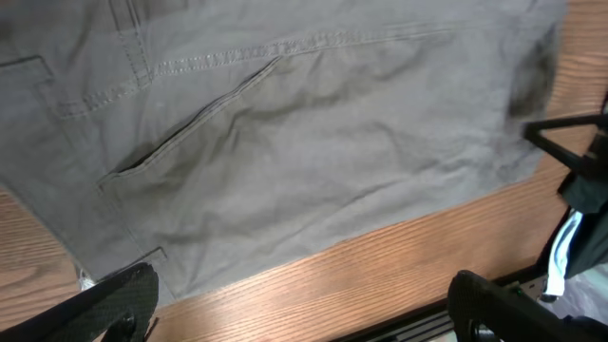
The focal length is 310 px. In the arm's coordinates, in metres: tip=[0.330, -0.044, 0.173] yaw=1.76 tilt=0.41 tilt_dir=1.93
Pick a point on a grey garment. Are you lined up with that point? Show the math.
Grey garment: pixel (233, 131)
Going straight down, the gripper lands at: (215, 133)
Error right in the picture ≈ 0.014 m
Error up in the picture ≈ 0.000 m
Picture right, in the arm's axes = (cos(yaw), sin(yaw)) = (cos(1.76), sin(1.76)) = (-0.188, 0.982)
Picture up, in the arm's axes = (-sin(yaw), cos(yaw)) = (-0.982, -0.188)
Move = error right · picture right + error up · picture up = 0.014 · (-0.188, 0.982) + 0.000 · (-0.982, -0.188) = (-0.003, 0.014) m
Target = tip + move = (0.330, -0.044) + (-0.003, 0.014) = (0.327, -0.030) m
Distance to move = √((-0.003)² + 0.014²) = 0.014 m
Lined up (within 0.02 m)? 0.014 < 0.02, so yes
